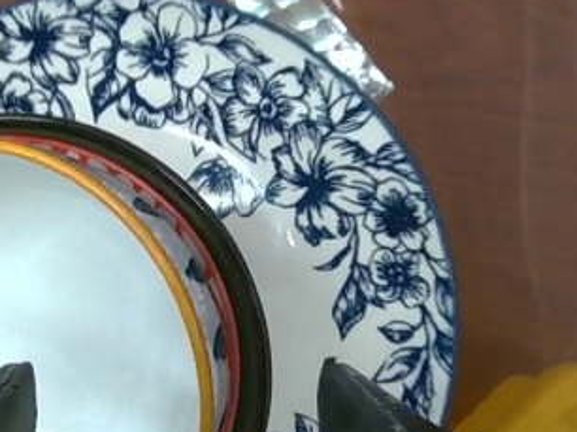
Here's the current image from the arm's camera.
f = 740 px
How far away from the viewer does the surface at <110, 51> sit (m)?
0.239 metres.
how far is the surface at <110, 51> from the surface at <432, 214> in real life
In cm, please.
11.3 centimetres.
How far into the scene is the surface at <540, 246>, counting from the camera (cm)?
33.2 centimetres.
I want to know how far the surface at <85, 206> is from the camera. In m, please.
0.158 metres.
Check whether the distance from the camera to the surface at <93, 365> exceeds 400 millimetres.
Nope.
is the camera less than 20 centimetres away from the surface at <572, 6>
Nope.
